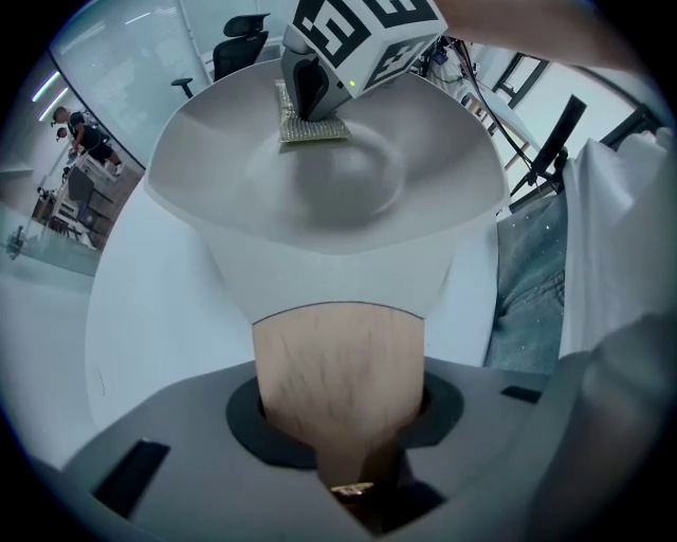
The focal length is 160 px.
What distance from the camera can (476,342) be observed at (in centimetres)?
15.1

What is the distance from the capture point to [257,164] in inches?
6.02

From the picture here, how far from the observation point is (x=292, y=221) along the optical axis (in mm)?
148

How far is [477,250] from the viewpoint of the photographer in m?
0.17

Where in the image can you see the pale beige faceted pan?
[211, 159]

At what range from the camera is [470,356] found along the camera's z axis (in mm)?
148

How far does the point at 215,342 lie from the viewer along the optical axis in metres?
0.13

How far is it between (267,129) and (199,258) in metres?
0.18

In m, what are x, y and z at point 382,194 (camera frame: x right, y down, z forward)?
(0.043, -0.077, 0.154)

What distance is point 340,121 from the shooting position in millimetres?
184

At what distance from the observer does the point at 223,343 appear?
12.7 cm

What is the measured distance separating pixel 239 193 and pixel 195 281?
4.18 inches

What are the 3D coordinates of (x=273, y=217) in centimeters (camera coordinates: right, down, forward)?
(-6.7, -5.1, 14.8)

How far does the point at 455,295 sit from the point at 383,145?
193mm

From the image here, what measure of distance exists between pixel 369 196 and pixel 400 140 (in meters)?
0.09
